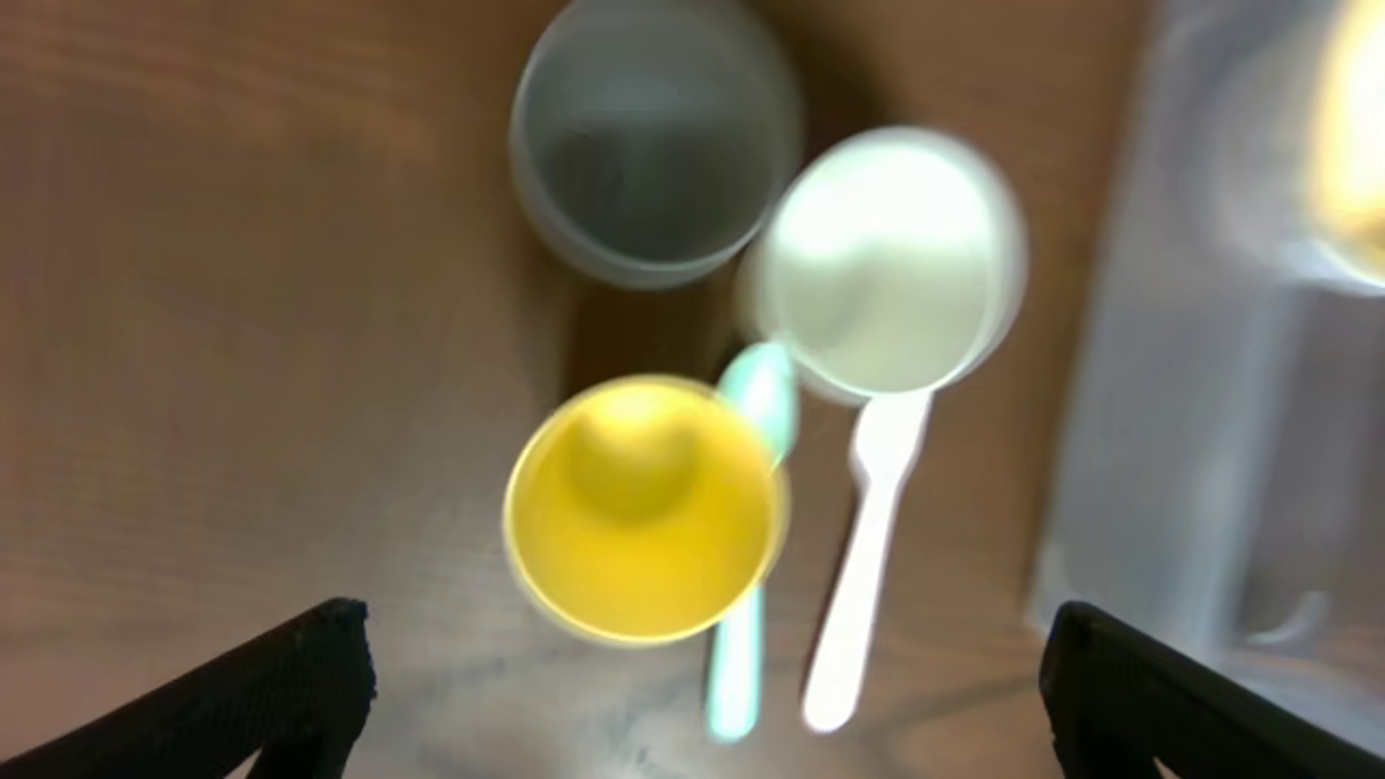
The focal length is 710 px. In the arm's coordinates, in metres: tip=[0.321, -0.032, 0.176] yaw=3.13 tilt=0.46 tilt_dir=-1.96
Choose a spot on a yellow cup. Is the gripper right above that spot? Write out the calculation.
Yellow cup: at (645, 494)
Going straight down, the gripper lands at: (611, 462)
Offset right in the picture ≈ 0.014 m
Offset up in the picture ≈ -0.013 m
Picture right, in the arm's axes = (cos(yaw), sin(yaw)) = (cos(3.13), sin(3.13)) = (-1.000, 0.012)
Picture up, in the arm's axes = (-sin(yaw), cos(yaw)) = (-0.012, -1.000)
Move = offset right · picture right + offset up · picture up = 0.014 · (-1.000, 0.012) + (-0.013) · (-0.012, -1.000) = (-0.014, 0.013) m
Goal = tip + move = (0.321, -0.032) + (-0.014, 0.013) = (0.307, -0.019) m
Distance to move = √((-0.014)² + 0.013²) = 0.019 m
Lined up (within 0.02 m)? 0.019 < 0.02, so yes
